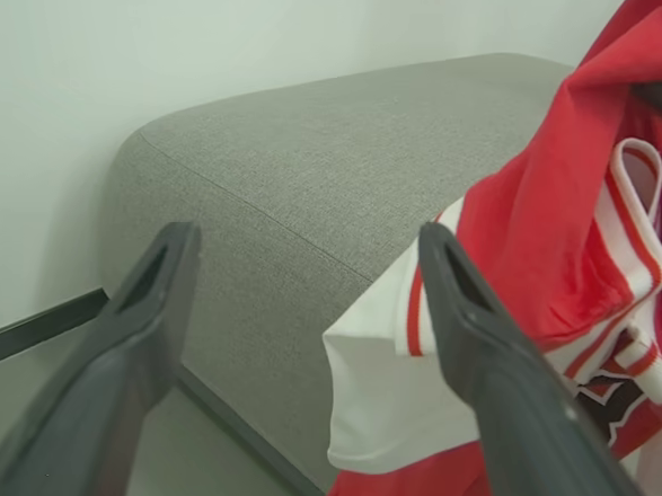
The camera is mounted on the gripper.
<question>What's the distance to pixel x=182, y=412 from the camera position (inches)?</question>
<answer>Its depth is about 27.6 in.</answer>
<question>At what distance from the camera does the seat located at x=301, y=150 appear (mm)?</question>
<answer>I'd say 584 mm.</answer>
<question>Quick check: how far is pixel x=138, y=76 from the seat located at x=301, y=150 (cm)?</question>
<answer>Straight line: 25.4 cm.</answer>
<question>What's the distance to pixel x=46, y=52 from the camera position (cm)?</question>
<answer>The depth is 56.5 cm.</answer>
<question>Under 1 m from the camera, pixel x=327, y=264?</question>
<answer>yes</answer>
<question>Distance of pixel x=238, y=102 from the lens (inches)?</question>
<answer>27.6 in from the camera.</answer>
